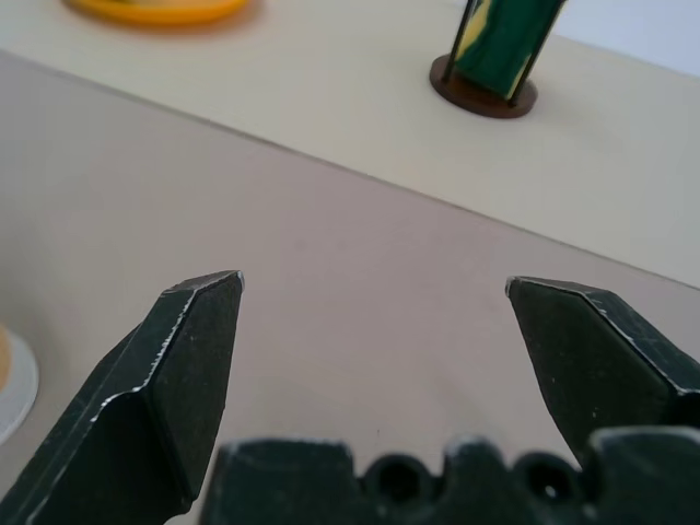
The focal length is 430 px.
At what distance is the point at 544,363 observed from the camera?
0.09 meters

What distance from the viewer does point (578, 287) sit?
3.18 inches

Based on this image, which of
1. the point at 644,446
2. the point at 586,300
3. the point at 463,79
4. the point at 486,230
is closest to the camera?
the point at 644,446

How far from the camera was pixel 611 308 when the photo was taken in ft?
0.23

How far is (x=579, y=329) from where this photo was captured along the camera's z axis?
0.246 ft

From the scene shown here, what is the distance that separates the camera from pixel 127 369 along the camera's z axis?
0.06 m

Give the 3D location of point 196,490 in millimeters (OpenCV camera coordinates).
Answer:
(-23, 36, 66)

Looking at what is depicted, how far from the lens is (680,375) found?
0.06 metres

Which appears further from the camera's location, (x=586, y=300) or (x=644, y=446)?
(x=586, y=300)

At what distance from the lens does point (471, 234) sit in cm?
26.6

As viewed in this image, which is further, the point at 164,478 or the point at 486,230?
the point at 486,230

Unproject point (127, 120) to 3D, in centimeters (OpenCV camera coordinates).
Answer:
(-14.8, -9.6, 29.2)

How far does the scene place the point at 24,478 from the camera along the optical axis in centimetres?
5.0

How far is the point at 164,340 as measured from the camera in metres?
0.06

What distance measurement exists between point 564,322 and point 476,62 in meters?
0.35

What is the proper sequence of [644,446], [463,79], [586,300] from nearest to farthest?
[644,446] → [586,300] → [463,79]

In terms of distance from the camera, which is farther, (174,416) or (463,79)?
(463,79)

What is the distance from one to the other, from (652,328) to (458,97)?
1.133 feet

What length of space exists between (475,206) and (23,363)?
0.842ft

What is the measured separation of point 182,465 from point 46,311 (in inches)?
6.34

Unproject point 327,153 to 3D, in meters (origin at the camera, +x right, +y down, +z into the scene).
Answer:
(-0.012, -0.075, 0.301)

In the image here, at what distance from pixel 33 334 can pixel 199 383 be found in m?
0.15

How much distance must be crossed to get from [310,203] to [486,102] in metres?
0.21
